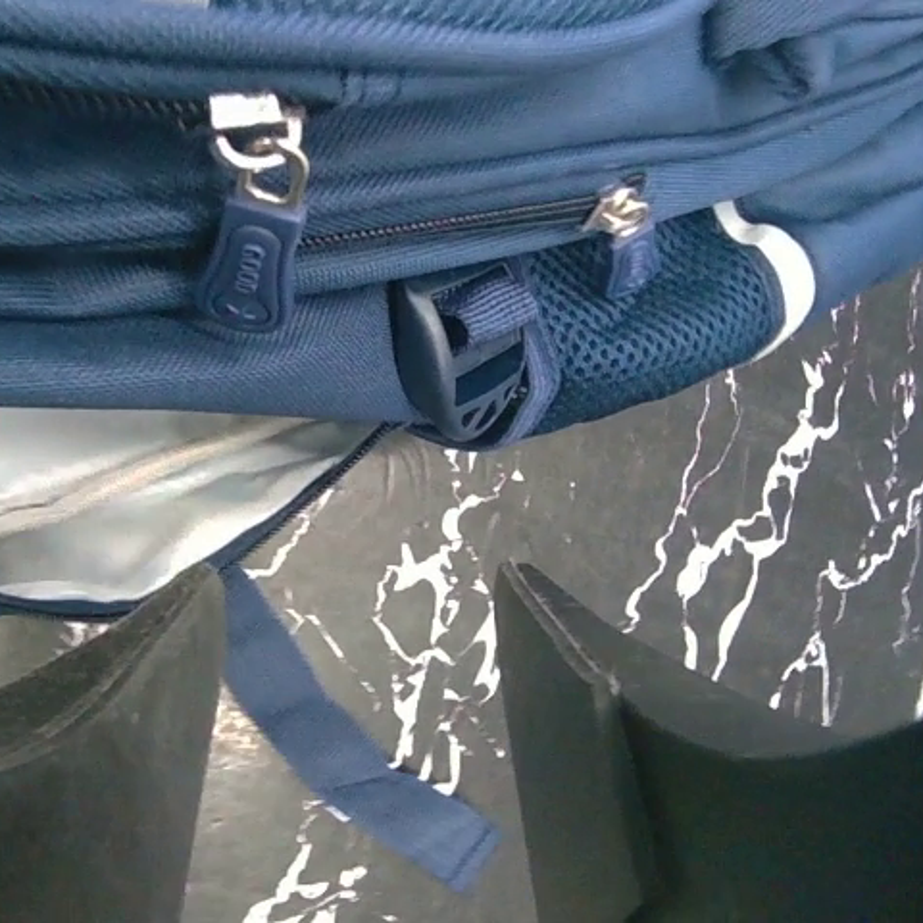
### How far away does the bag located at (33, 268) sit from the point where this was shot, in mm? Return JSON.
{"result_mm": 115}

### Would you need to slide right to line up with the blue strap located at (420, 822)? Return JSON.
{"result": true}

### To grab the bag, do I steer left or right? Return JSON.
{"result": "left"}

